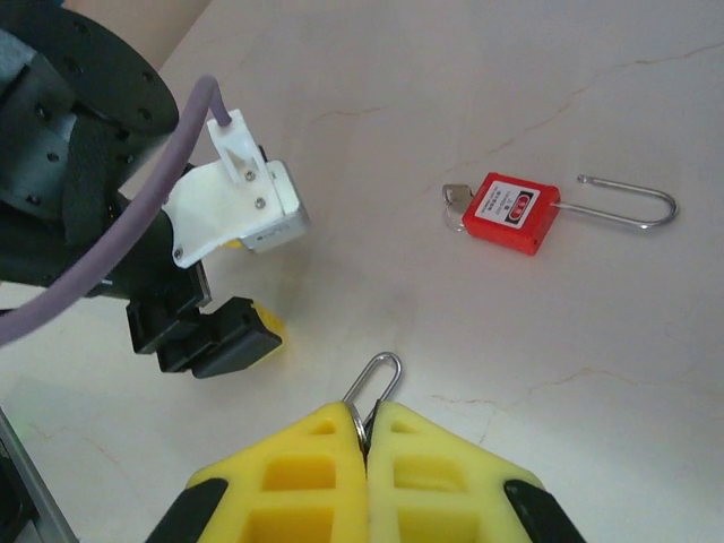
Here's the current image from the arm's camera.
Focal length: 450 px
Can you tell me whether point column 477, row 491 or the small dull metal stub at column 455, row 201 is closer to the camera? Point column 477, row 491.
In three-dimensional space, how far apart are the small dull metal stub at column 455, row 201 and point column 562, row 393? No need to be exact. 0.14 m.
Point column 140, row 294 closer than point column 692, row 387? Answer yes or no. No.
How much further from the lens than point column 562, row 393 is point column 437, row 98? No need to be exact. 0.14 m.
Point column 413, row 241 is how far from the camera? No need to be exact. 0.31 m.
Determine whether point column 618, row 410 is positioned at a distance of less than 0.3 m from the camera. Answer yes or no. Yes.
